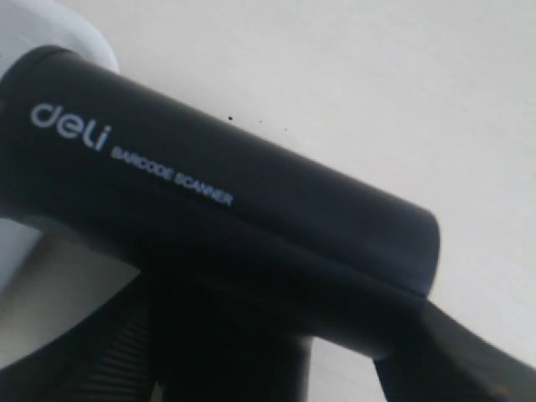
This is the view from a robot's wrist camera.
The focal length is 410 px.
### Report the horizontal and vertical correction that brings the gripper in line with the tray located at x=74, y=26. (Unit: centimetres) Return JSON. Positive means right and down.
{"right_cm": -6.6, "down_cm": -7.5}

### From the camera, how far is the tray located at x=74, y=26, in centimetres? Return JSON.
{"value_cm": 14.2}

